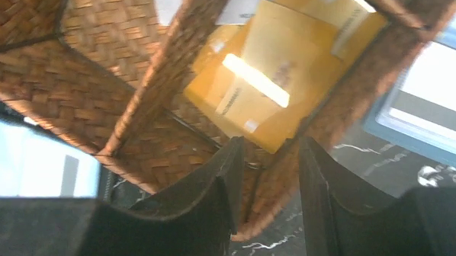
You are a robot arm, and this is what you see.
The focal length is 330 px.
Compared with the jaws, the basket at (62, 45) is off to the left.
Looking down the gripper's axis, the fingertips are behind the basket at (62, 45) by 101 mm.
